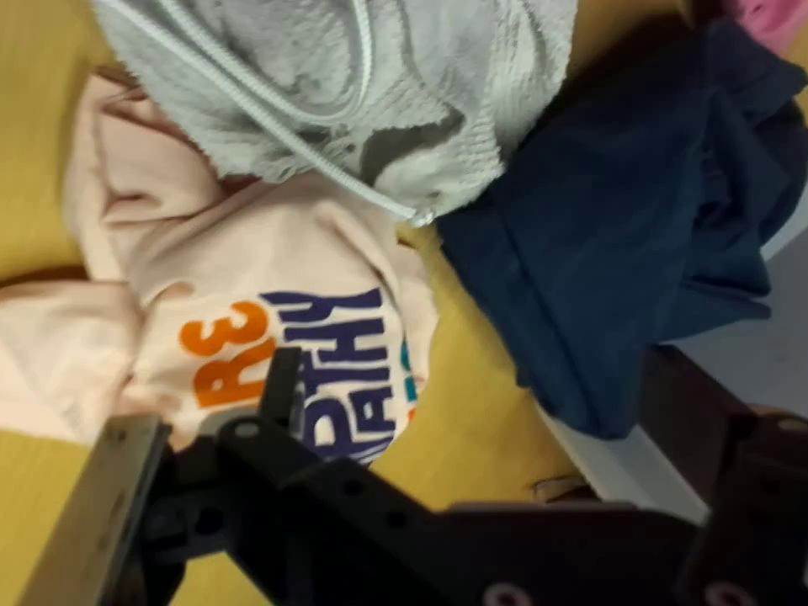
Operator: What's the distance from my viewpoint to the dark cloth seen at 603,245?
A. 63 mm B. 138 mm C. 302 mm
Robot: C
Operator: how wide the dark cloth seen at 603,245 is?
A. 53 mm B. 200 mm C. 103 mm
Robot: B
